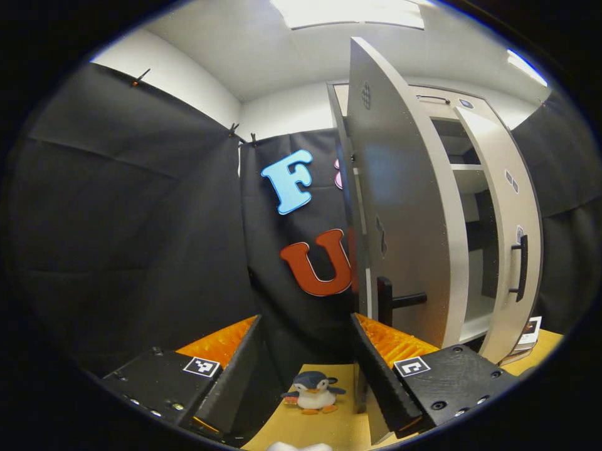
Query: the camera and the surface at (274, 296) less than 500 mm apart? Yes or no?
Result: No
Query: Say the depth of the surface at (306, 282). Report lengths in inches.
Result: The depth is 36.1 in.
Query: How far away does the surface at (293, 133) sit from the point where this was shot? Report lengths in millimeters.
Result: The depth is 1042 mm.
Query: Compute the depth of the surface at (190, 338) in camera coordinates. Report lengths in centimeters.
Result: 52.0 cm from the camera.
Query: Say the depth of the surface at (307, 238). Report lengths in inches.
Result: 37.2 in from the camera.
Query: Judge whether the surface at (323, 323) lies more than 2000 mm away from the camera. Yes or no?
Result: No
